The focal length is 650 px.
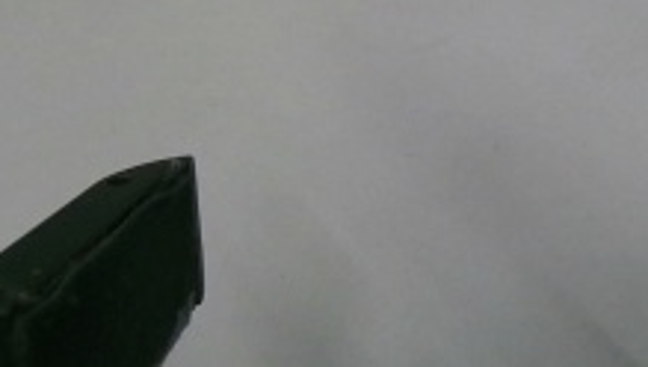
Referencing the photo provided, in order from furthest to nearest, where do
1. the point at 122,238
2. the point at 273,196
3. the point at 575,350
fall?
1. the point at 273,196
2. the point at 575,350
3. the point at 122,238

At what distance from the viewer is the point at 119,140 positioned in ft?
0.563

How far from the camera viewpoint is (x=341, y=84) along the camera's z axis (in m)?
0.171

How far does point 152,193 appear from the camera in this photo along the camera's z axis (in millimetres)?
79

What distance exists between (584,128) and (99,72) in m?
0.131

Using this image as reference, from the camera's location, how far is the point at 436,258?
0.452 ft

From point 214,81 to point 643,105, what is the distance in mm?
112

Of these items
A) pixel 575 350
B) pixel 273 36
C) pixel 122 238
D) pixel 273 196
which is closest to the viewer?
pixel 122 238

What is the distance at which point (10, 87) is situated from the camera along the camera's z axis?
190 millimetres

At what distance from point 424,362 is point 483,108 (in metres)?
0.066

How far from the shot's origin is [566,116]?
15.2 centimetres

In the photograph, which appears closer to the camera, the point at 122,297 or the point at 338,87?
the point at 122,297

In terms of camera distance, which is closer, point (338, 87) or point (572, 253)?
point (572, 253)

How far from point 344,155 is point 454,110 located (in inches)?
1.17

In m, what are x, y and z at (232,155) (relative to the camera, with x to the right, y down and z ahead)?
(-0.022, -0.007, 0.164)

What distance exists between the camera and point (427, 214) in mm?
144

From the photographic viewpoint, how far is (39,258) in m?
0.067

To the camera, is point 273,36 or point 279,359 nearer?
point 279,359

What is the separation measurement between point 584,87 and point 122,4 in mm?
139

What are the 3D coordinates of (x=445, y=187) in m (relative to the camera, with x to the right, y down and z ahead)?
(0.028, 0.001, 0.147)

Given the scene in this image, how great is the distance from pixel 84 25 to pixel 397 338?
136mm

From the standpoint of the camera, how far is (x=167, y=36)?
0.630ft

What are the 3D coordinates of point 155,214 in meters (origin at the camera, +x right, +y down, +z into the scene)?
(-0.019, 0.003, 0.078)
